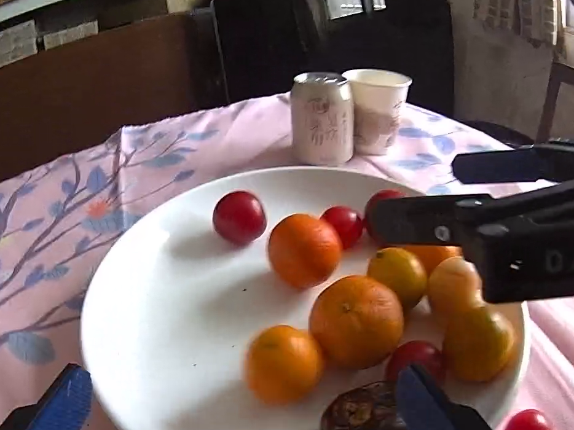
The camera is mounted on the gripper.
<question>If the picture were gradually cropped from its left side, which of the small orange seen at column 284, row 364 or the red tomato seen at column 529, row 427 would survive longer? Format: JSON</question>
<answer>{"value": "the red tomato"}</answer>
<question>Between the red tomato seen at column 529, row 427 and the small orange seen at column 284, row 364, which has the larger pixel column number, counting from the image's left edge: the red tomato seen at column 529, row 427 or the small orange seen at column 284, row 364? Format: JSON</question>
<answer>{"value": "the red tomato"}</answer>
